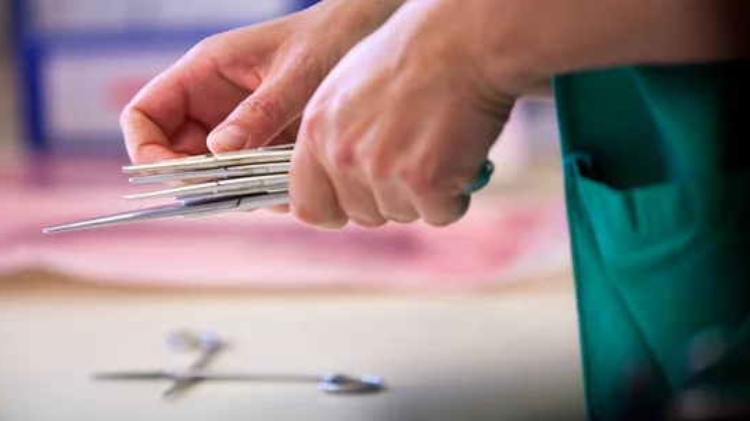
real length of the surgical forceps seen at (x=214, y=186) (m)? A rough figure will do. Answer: Roughly 0.20 m.
